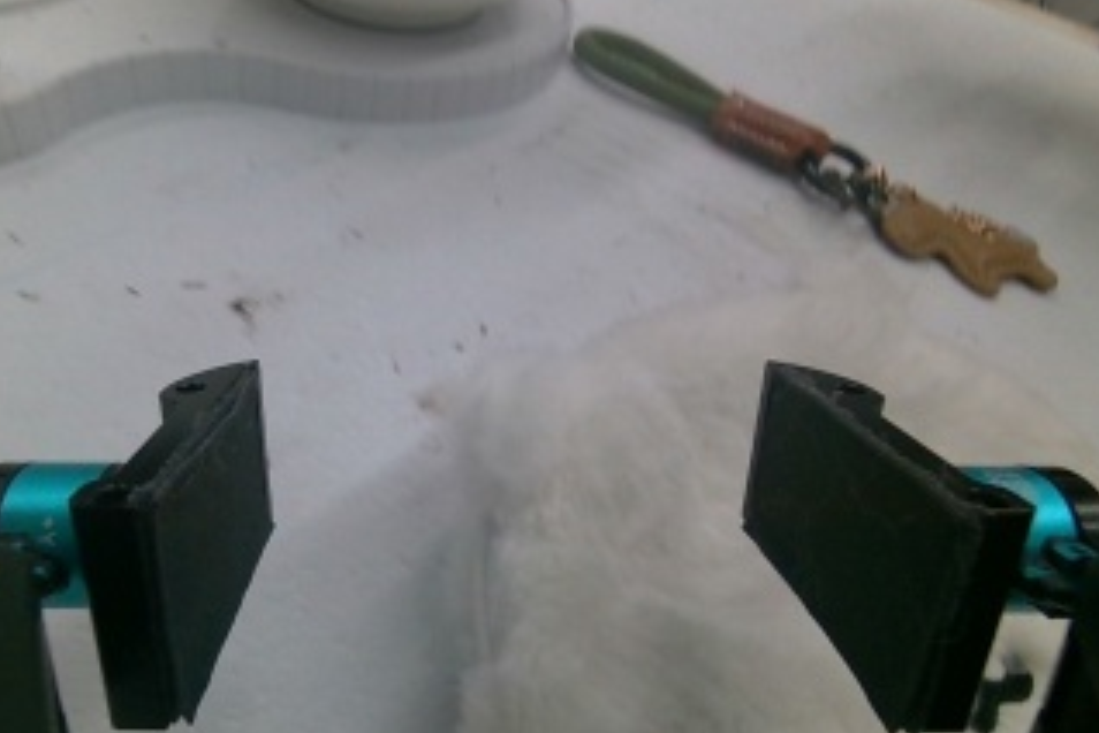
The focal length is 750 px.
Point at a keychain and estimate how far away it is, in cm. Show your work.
Pixel: (983, 250)
Endpoints: (576, 45), (1049, 289)
Size in pixels = √((1049 − 576)² + (289 − 45)²) = 532 px
Actual size ≈ 18.4 cm
Depth = focal length × actual size ÷ size in pixels = 750 × 18.4 ÷ 532 = 25.9 cm
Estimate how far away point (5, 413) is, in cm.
14.9
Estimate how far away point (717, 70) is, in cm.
31.5
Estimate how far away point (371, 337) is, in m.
0.18
